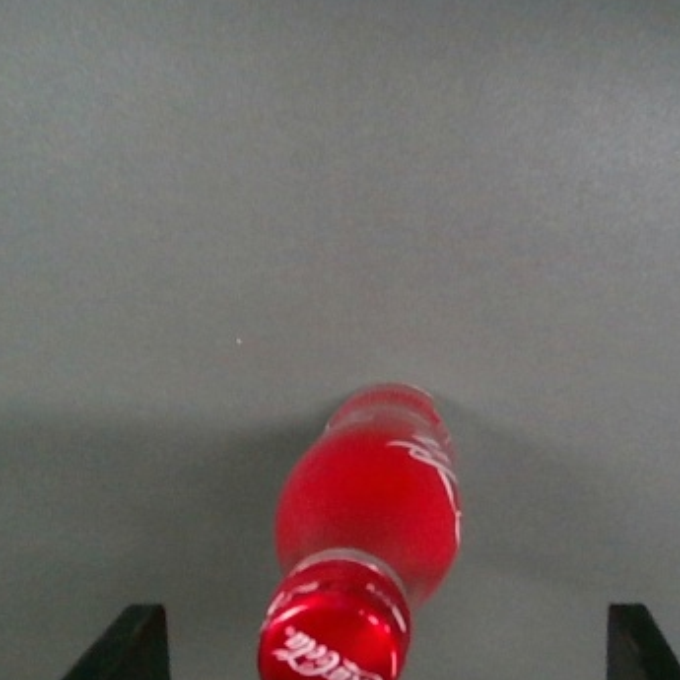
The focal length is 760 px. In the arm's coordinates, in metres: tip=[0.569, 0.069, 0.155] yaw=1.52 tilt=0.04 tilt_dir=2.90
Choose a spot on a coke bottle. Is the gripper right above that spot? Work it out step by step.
Coke bottle: pixel (363, 531)
Going straight down, the gripper lands at: (379, 618)
Gap right in the image: about -0.004 m
Gap up in the image: about 0.013 m
Image right, in the arm's axes = (cos(yaw), sin(yaw)) = (cos(1.52), sin(1.52)) = (0.051, 0.999)
Image up, in the arm's axes = (-sin(yaw), cos(yaw)) = (-0.999, 0.051)
Move = gap right * image right + gap up * image up = -0.004 * (0.051, 0.999) + 0.013 * (-0.999, 0.051) = (-0.013, -0.003) m
New position = tip + move = (0.569, 0.069) + (-0.013, -0.003) = (0.556, 0.066) m
Length of the move = sqrt((-0.013)^2 + (-0.003)^2) = 0.013 m
Lined up (within 0.02 m)? 0.013 < 0.02, so yes
